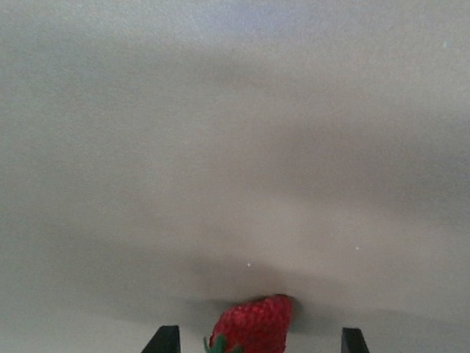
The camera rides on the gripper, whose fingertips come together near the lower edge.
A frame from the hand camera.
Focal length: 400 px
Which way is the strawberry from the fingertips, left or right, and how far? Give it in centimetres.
The lateral move that lines the hand up with the strawberry is 0.7 centimetres to the left.
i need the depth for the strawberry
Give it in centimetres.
The camera is separated from the strawberry by 15.8 centimetres.
